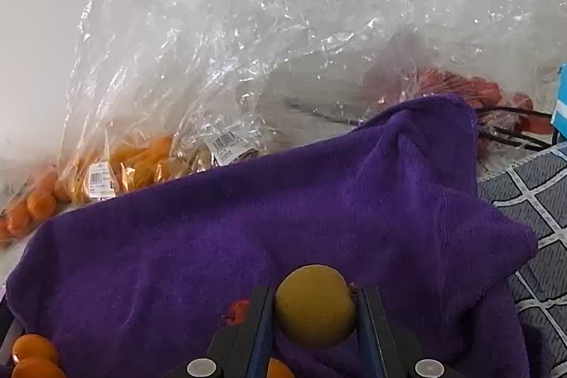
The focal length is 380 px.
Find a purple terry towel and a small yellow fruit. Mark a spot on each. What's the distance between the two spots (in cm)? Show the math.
Purple terry towel: pixel (131, 283), depth ≈ 24.1 cm
Small yellow fruit: pixel (313, 300), depth ≈ 11.3 cm
Offset in the image plane ≈ 13.4 cm
Depth offset = 24.1 - 11.3 = 12.8 cm
Total distance = √(offset in the image plane² + depth offset²) = √(13.4² + 12.8²) = 18.5 cm
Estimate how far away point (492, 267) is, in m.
0.140
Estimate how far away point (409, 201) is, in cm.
22.0
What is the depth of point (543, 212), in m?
0.202
